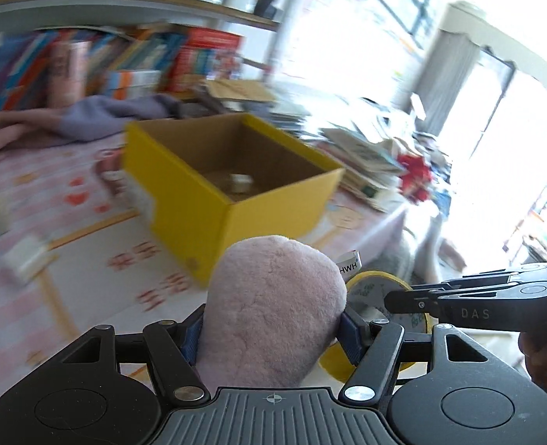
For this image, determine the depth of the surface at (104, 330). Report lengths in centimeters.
8.3 cm.
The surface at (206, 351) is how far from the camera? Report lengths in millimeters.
104 mm.
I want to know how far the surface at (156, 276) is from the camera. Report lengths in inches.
12.2 in.
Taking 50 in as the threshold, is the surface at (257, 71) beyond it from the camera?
Nope.
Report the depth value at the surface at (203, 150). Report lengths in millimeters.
479 mm.
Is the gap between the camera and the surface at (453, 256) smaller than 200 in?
Yep.
